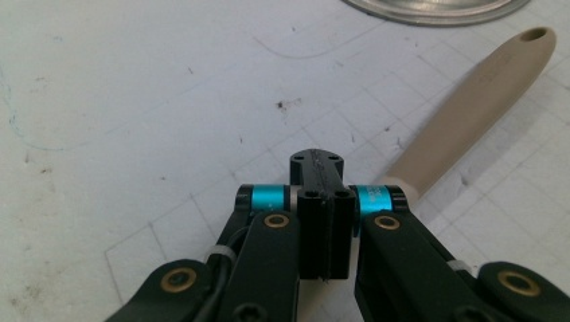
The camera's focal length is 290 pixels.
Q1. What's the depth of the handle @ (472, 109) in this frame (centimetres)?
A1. 13 cm

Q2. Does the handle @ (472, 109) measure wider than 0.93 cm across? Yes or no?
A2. yes

